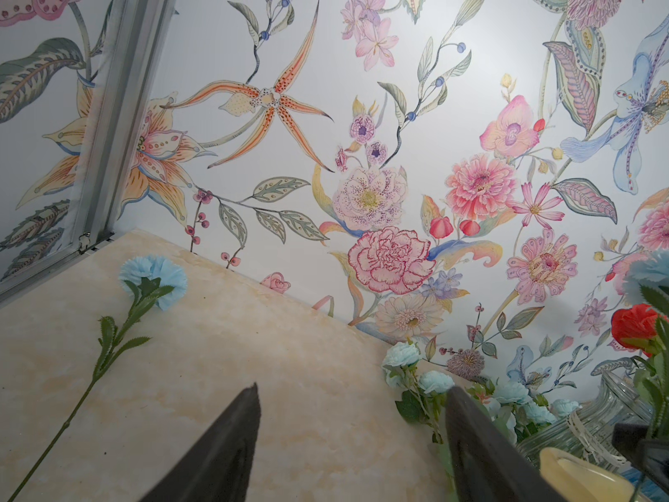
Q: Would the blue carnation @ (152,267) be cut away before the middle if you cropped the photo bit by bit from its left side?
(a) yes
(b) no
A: (a) yes
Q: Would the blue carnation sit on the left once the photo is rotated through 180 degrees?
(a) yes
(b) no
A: (b) no
